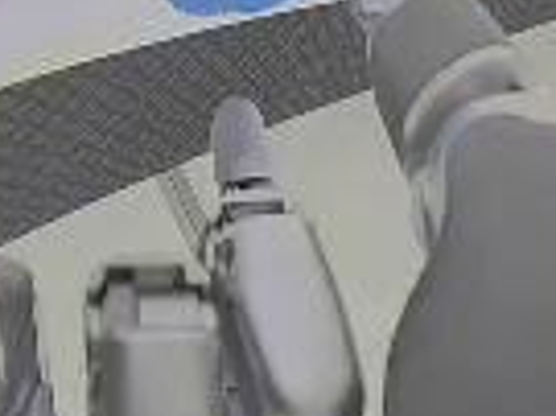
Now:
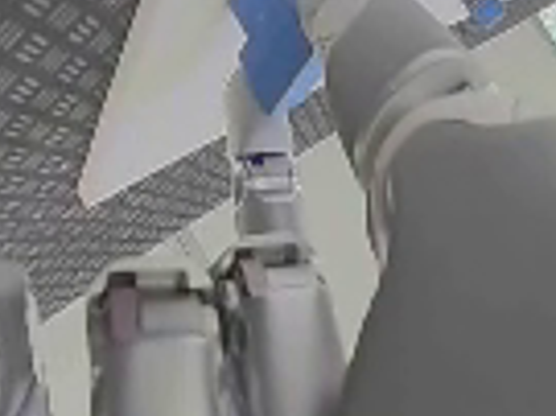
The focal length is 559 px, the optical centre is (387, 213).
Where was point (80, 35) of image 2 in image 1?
out of view
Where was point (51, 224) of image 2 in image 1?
out of view
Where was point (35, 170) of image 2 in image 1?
out of view
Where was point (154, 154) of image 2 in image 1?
out of view
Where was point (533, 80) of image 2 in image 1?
out of view
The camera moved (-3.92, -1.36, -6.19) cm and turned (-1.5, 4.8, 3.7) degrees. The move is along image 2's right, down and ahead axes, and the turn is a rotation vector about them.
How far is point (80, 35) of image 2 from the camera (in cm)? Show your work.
Match in image 1: out of view, so can't triangulate
Depth ~ 10.7 cm
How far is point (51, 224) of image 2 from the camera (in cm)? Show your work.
Match in image 1: out of view, so can't triangulate
Depth ~ 16.7 cm
